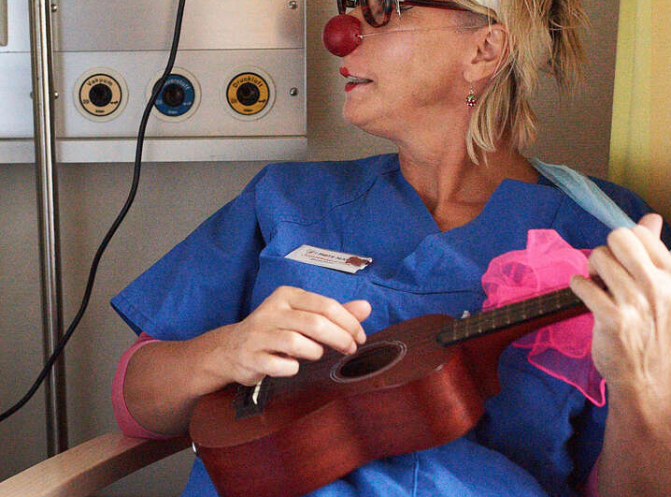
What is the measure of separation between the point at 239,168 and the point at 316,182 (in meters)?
0.38

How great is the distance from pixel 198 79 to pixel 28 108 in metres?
0.30

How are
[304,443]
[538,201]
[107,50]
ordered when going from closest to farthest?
[304,443] < [538,201] < [107,50]

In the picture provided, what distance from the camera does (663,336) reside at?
100 centimetres

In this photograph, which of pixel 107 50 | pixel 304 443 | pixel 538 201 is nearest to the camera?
pixel 304 443

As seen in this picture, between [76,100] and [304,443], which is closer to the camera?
[304,443]

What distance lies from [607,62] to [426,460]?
0.95 m

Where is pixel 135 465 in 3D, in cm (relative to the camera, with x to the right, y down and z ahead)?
(-27, 29, 130)

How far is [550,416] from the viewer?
3.97 feet

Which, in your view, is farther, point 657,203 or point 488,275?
point 657,203

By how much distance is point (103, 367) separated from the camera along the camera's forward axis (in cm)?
181

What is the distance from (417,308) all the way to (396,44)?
0.39 metres

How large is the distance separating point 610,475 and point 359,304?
1.17 feet

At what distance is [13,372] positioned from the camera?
1.80 m

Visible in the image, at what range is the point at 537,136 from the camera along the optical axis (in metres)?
1.73

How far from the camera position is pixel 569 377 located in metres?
1.16

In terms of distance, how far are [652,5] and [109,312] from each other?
108cm

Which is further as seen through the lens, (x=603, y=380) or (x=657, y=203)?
(x=657, y=203)

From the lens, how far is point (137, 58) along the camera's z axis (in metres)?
1.62

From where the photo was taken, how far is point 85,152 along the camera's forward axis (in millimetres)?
1625

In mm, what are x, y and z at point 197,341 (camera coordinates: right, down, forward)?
(-178, 119, 1231)

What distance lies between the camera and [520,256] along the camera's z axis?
3.79 ft

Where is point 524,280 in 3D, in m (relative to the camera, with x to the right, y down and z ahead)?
(0.22, 0.04, 1.16)
